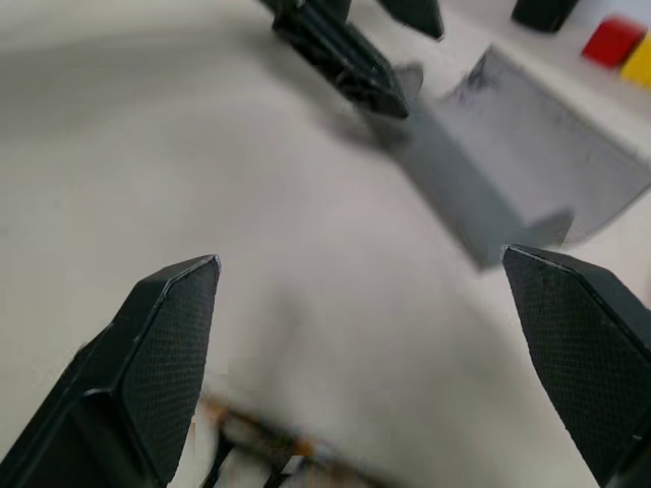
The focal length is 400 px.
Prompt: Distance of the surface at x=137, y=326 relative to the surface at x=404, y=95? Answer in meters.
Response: Around 0.218m, point to point.

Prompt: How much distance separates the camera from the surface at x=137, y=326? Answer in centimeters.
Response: About 6.3cm.

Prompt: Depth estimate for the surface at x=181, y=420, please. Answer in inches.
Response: 2.9in or so.

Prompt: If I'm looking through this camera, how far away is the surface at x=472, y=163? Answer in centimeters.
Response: 20.6cm, roughly.

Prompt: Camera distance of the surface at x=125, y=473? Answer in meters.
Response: Around 0.060m.

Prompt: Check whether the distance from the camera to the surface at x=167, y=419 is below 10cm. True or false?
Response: true

